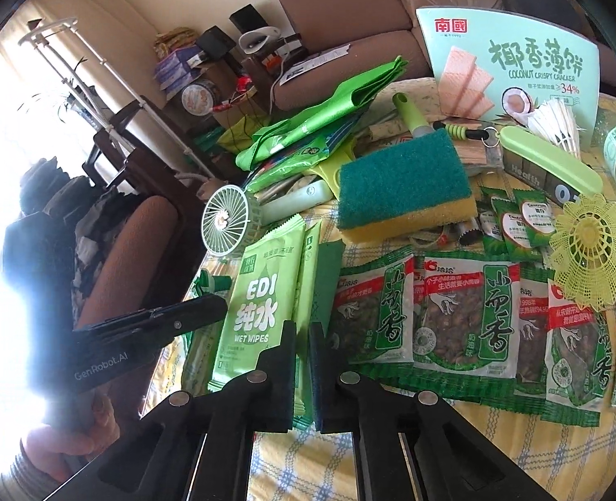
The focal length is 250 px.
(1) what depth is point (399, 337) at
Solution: Seen from the camera, point (399, 337) lies at a depth of 129 millimeters.
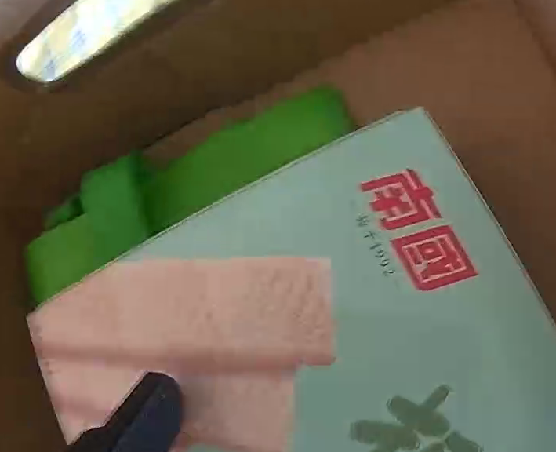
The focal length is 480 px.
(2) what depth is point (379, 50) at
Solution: Seen from the camera, point (379, 50) lies at a depth of 180 millimeters.
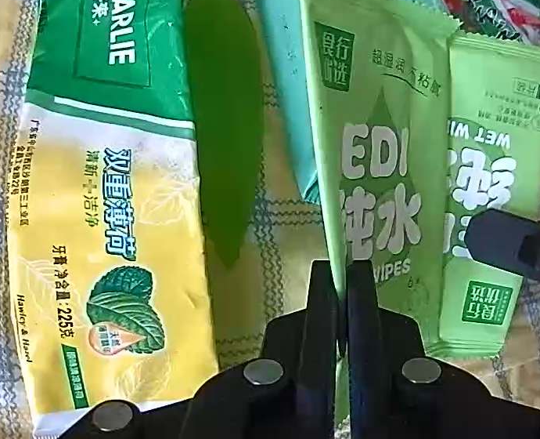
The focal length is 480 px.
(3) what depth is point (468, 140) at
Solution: Seen from the camera, point (468, 140) lies at a depth of 143 millimeters.
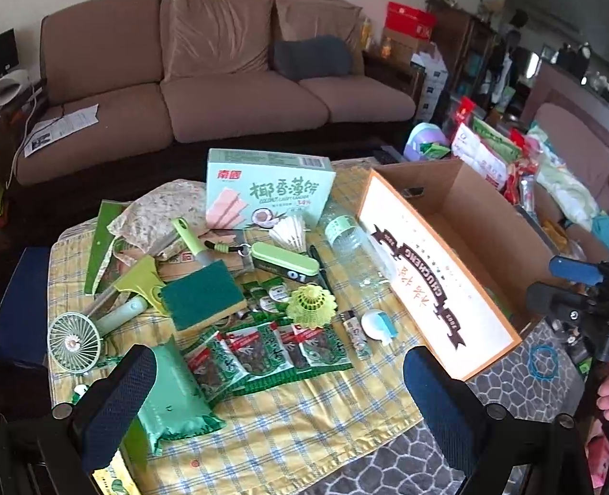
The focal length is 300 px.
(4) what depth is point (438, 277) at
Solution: Seen from the camera, point (438, 277) lies at a depth of 380 millimeters.
